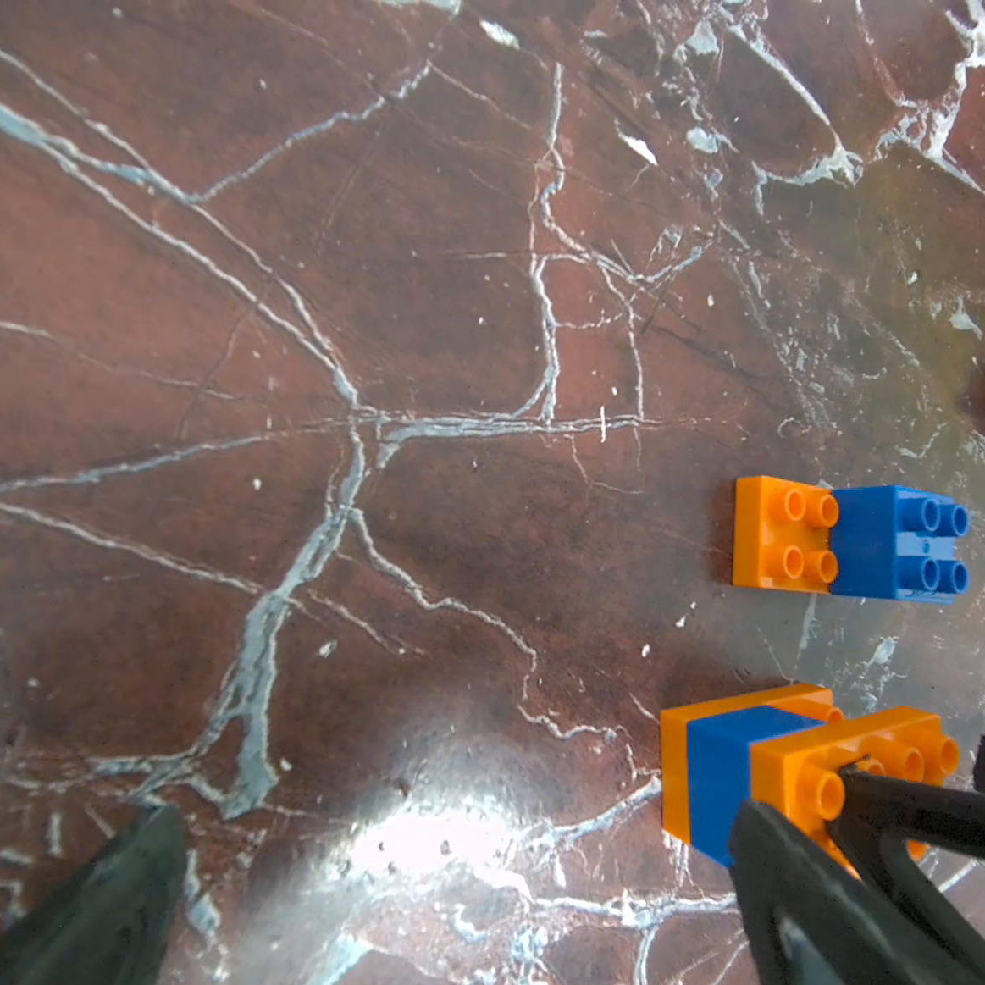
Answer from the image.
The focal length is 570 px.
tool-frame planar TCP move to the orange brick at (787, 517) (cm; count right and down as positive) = (9.9, -1.0)
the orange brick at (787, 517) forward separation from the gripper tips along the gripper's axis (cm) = 8.6
